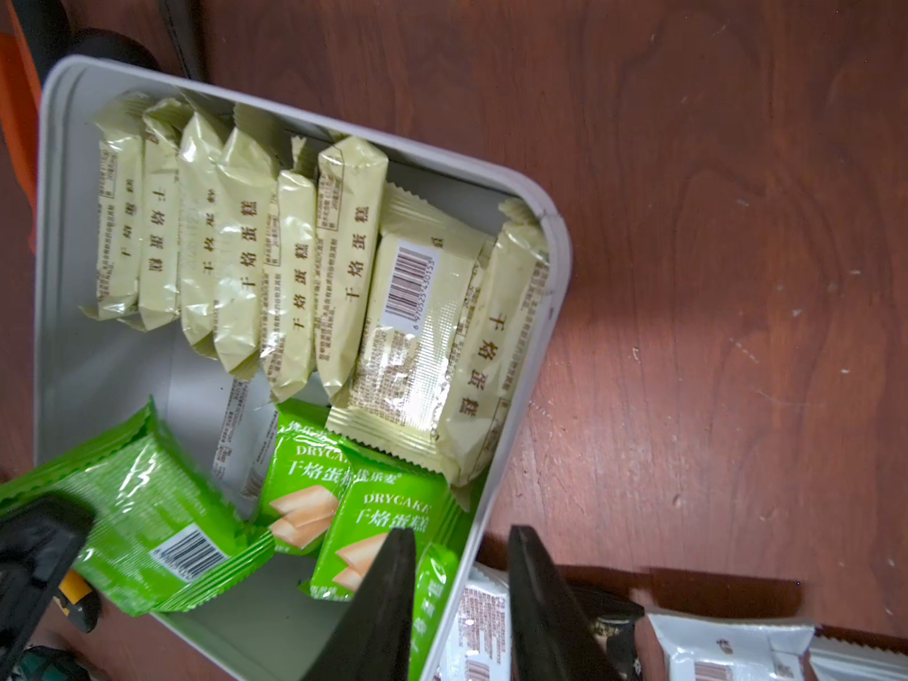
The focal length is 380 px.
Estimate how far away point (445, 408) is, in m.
0.117
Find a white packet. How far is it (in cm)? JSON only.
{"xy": [711, 648], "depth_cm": 14.5}
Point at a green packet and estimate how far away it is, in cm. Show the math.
Position in the image: (170, 547)
Edges: (67, 452), (152, 611)
Span in pixels = √((152 − 67)² + (611 − 452)²) = 180 px
Physical span ≈ 6.7 cm
Depth = focal length × physical span ÷ span in pixels = 380 × 6.7 ÷ 180 = 14.1 cm
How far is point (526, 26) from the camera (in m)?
0.132
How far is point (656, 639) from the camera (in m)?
0.164
